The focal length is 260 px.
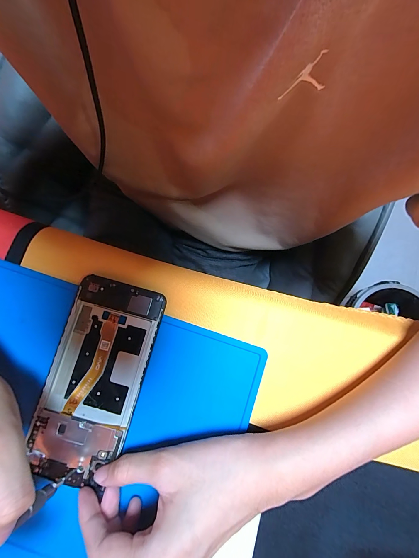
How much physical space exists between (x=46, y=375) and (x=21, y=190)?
1.399ft

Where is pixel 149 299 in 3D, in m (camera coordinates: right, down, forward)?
(-0.048, 0.017, 0.211)

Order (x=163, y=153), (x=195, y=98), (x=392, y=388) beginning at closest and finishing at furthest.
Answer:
(x=392, y=388)
(x=195, y=98)
(x=163, y=153)

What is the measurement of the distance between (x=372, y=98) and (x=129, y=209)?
0.407 m

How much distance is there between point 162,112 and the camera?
0.250 m

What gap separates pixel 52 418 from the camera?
19.7 cm

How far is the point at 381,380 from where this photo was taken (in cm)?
18.9

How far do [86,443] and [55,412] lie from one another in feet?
0.111

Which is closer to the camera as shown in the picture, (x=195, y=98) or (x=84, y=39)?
(x=84, y=39)

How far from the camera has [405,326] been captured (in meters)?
0.236

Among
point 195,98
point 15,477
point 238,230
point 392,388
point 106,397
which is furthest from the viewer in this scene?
point 238,230

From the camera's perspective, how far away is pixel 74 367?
0.207 m

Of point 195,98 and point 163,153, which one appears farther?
point 163,153

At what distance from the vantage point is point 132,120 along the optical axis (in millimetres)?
275

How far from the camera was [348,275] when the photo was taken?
0.425 metres

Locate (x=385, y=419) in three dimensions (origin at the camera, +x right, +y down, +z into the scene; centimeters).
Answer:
(11.0, 8.8, 16.4)

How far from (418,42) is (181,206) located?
29.2 cm

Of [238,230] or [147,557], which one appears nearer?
[147,557]

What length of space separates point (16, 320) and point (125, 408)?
0.116m

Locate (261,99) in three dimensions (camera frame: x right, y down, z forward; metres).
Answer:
(0.035, -0.123, 0.180)

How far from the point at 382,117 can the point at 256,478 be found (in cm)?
24.6

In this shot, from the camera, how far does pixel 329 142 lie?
219 millimetres

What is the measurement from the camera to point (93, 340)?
0.210m
